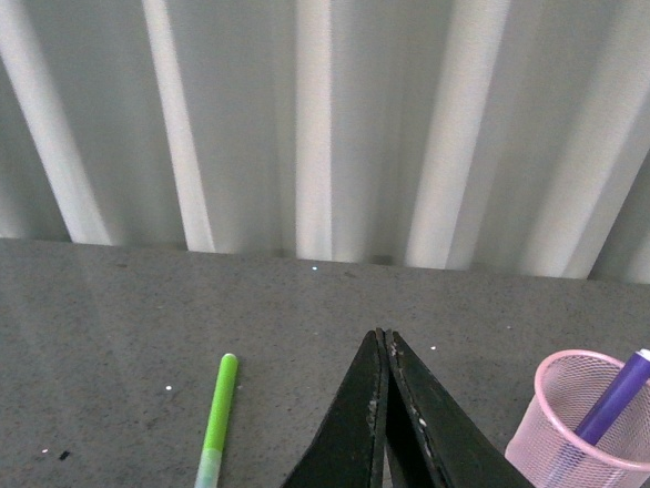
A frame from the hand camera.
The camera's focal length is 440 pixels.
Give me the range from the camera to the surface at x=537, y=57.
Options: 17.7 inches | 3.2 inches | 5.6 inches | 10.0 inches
17.7 inches
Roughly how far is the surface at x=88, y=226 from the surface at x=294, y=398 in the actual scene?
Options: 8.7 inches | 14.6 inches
14.6 inches
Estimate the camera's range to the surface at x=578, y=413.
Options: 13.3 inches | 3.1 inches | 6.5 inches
13.3 inches
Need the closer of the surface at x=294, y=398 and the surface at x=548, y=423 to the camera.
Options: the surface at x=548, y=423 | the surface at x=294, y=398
the surface at x=548, y=423
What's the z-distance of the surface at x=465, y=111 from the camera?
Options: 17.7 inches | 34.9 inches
17.7 inches
